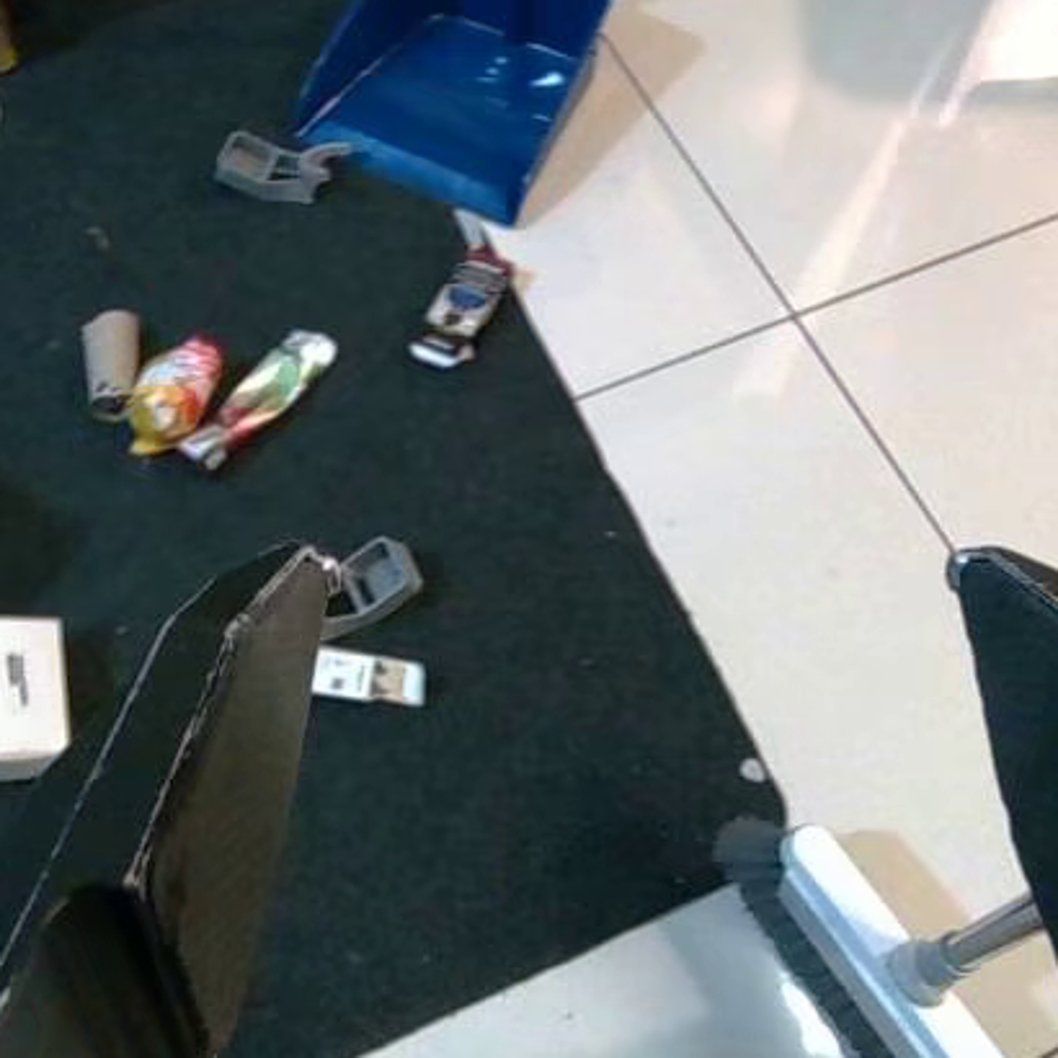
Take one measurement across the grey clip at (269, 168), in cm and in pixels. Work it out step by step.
True size ≈ 10.6 cm
Opposite edges: (218, 161), (328, 176)
Apparent size = √((328 - 218)² + (176 - 161)²) = 111 px
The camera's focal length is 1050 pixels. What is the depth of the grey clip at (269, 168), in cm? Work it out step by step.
Depth = focal length · true size / apparent size = 1050 · 10.6 / 111 = 100.3 cm
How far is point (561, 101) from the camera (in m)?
1.010
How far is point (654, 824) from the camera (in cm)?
75.5
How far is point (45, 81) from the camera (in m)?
1.082
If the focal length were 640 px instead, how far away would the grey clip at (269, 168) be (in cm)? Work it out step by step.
Depth = focal length · true size / apparent size = 640 · 10.6 / 111 = 61.1 cm
